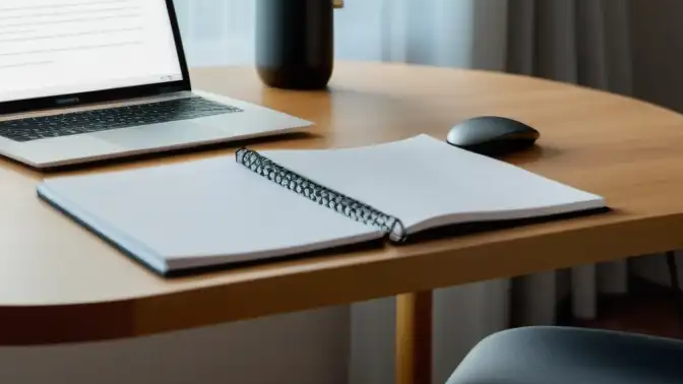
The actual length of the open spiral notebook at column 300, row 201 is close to 38 cm.
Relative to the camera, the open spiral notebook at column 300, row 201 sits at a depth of 128 cm.
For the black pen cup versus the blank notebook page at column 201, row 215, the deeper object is the black pen cup.
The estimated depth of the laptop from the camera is 160 cm.
